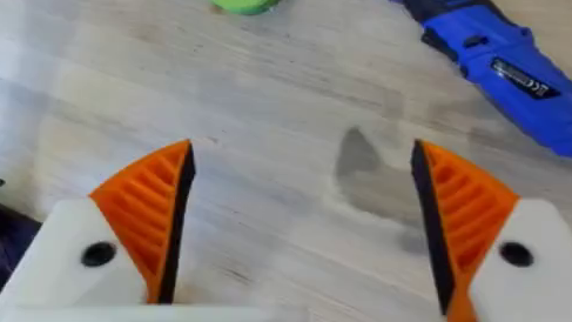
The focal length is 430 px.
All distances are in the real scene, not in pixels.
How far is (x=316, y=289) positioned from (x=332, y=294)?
1.6cm

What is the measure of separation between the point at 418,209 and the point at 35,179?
44.1cm

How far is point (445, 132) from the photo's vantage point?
36.2 centimetres

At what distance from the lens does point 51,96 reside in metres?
0.504

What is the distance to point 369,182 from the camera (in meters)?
0.390

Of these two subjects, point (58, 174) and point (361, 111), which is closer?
point (361, 111)

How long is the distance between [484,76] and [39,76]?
0.478 meters

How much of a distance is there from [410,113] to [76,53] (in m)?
0.370

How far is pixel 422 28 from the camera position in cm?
36.0

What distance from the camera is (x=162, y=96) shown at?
45.4 cm

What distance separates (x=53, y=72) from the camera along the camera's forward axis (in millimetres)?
500

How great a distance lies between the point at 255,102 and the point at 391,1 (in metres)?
0.156

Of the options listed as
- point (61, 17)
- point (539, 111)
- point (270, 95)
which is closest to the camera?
point (539, 111)

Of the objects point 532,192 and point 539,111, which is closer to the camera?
point 539,111

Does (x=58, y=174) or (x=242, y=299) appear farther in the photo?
(x=58, y=174)

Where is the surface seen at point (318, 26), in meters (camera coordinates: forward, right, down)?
(0.390, 0.030, -0.124)

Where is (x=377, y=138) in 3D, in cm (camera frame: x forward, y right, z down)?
(38.3, 8.2, -2.1)

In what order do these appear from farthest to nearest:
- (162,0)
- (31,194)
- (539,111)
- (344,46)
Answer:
1. (31,194)
2. (162,0)
3. (344,46)
4. (539,111)

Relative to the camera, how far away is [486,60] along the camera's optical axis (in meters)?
0.312

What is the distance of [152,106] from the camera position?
1.508 ft

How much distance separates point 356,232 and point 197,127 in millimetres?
190

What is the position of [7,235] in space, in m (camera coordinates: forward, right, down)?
(0.537, -0.336, 0.090)

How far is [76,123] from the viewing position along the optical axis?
1.626 feet
